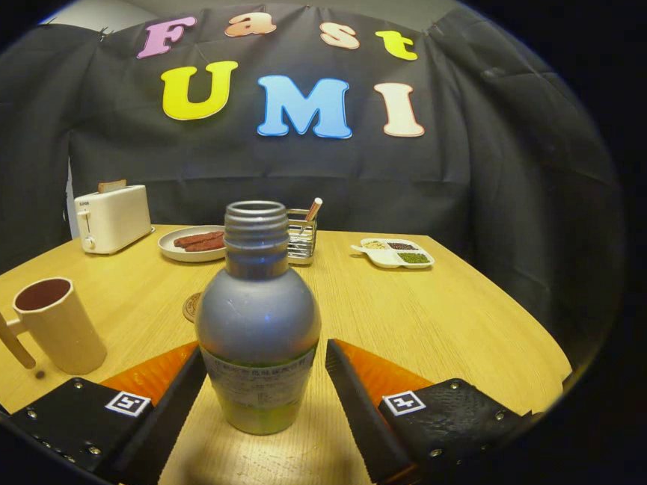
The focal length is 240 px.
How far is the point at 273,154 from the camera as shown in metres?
0.755

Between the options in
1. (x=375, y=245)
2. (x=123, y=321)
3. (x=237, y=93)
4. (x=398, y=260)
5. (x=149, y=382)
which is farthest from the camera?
(x=237, y=93)

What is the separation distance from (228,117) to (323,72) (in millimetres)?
398

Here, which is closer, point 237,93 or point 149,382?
point 149,382

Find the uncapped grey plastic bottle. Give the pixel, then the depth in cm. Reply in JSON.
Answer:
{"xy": [256, 329], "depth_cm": 8.8}

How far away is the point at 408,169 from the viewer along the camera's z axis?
0.794m

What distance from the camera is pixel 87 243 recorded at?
0.381 metres

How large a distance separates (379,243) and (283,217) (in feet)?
1.625

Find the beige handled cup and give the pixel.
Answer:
(55, 329)

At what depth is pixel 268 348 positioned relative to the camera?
3.50 inches

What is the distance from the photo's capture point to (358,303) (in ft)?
1.107

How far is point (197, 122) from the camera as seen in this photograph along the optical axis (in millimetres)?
689

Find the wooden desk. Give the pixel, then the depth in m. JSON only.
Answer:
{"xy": [422, 321], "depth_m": 0.292}

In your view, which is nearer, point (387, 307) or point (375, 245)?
point (387, 307)

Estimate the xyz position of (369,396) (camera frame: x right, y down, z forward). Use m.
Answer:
(0.024, 0.073, 0.083)

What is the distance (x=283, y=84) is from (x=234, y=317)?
896mm

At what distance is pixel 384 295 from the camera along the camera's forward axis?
1.180 ft

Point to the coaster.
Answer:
(191, 306)

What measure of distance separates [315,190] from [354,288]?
51.2 centimetres

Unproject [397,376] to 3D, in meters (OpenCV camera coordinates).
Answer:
(0.040, 0.073, 0.100)

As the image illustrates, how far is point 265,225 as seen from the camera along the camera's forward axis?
0.296 ft
